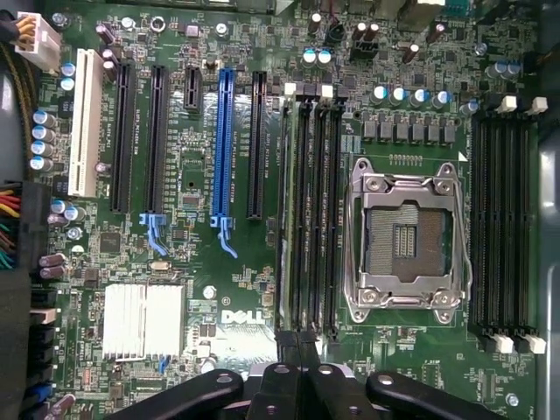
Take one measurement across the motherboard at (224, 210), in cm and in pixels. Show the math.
Real span ≈ 30.7 cm
Opposite edges: (51, 210), (536, 210)
Span in pixels = 536 − 51 = 485 px
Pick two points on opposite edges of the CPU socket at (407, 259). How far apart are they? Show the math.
Real span ≈ 8.3 cm
Opposite edges: (407, 308), (408, 175)
Span in pixels = √((408 − 407)² + (308 − 175)²) = 133 px
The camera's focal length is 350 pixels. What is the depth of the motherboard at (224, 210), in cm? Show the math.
Distance = focal length × real span ÷ span in pixels = 350 × 30.7 ÷ 485 = 22.2 cm
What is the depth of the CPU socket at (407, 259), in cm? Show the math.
Distance = focal length × real span ÷ span in pixels = 350 × 8.3 ÷ 133 = 21.8 cm
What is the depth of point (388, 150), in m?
0.223
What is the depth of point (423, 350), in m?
0.219
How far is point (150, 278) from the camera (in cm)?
21.1
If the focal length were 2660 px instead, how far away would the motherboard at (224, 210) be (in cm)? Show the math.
Distance = focal length × real span ÷ span in pixels = 2660 × 30.7 ÷ 485 = 168.4 cm
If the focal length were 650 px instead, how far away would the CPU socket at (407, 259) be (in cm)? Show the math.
Distance = focal length × real span ÷ span in pixels = 650 × 8.3 ÷ 133 = 40.6 cm
